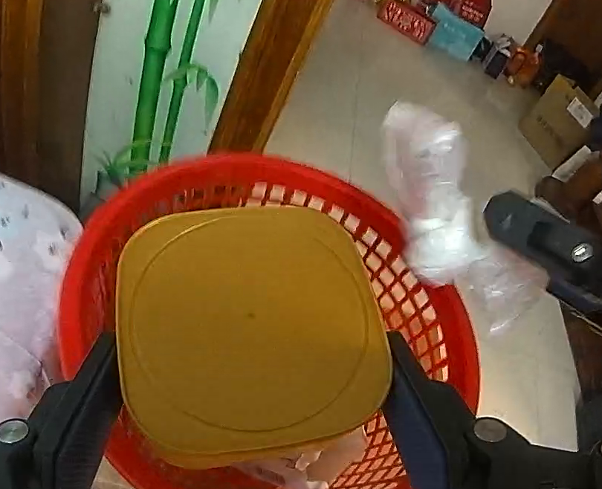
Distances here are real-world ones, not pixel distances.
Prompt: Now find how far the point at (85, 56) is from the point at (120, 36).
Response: It's about 5.2 cm.

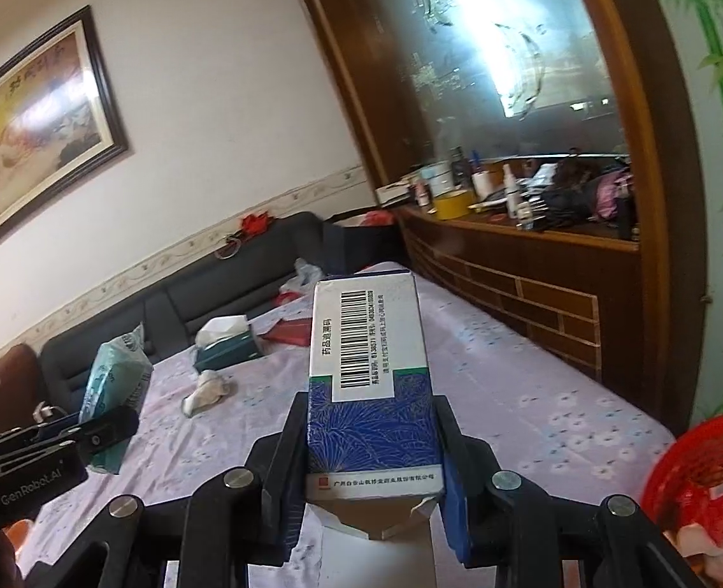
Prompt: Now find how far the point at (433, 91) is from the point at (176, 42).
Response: It's about 150.0 cm.

